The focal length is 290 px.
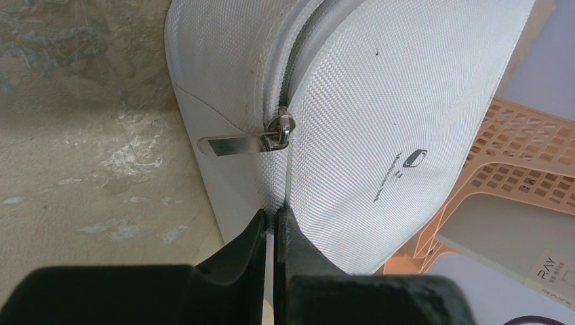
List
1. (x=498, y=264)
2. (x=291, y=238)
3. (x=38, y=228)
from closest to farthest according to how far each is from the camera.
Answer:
1. (x=291, y=238)
2. (x=38, y=228)
3. (x=498, y=264)

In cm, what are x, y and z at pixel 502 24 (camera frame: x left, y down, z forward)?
(-13.2, -8.9, 18.0)

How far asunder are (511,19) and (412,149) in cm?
10.4

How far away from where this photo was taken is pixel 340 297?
0.03 metres

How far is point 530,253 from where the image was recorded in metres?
0.43

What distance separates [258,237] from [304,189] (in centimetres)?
4.0

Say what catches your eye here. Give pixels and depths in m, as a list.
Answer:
- pill logo (413, 158): 0.196 m
- white box (552, 278): 0.396 m

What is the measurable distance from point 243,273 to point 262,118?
0.196 feet

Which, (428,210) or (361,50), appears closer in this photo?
(361,50)

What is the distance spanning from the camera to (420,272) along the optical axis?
582 mm

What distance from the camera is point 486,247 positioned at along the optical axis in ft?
1.49

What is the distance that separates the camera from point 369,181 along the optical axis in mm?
172

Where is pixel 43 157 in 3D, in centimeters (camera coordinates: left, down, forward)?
(11.6, -0.4, 13.5)

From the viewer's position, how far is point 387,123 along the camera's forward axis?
155 mm

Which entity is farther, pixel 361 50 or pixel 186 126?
pixel 186 126

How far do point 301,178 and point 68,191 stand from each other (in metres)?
0.12

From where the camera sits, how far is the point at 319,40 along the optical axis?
0.10 meters

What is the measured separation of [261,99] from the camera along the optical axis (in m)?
0.11
